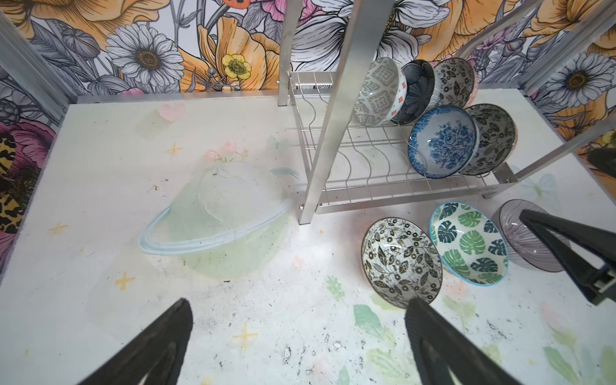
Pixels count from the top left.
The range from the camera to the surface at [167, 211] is 0.357 m.
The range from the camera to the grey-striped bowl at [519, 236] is 0.414 m.
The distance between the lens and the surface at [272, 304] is 0.321 m.
